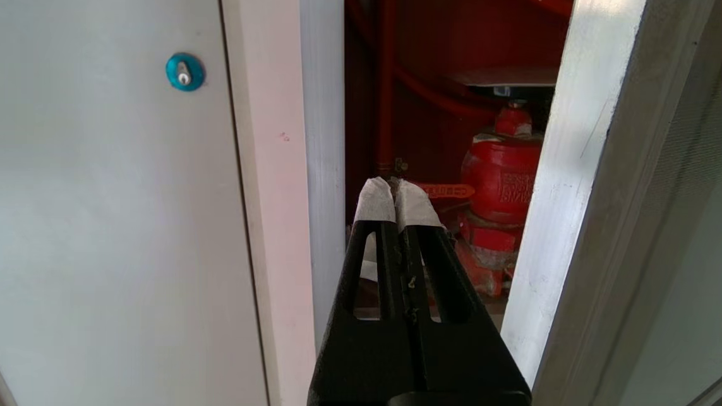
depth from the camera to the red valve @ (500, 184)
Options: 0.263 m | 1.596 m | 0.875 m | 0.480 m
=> 0.480 m
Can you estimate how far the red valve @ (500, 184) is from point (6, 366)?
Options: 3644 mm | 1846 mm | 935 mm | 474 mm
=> 935 mm
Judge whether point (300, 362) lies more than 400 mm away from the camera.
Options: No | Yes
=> Yes
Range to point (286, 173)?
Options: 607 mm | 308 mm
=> 607 mm
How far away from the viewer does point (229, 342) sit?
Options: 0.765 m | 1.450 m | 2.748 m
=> 0.765 m
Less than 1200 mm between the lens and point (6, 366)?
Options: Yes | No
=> Yes
